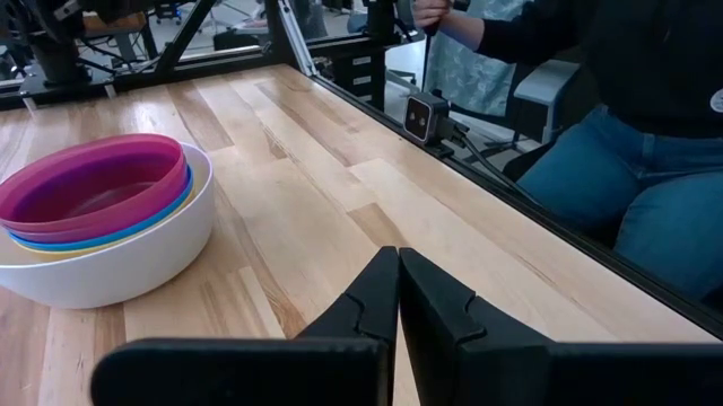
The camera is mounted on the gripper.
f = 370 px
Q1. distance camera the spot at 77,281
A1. approx. 22.2cm

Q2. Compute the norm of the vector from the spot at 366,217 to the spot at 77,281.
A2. approx. 21.1cm

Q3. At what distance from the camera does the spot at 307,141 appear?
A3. approx. 45.2cm

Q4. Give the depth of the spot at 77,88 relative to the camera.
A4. approx. 58.7cm

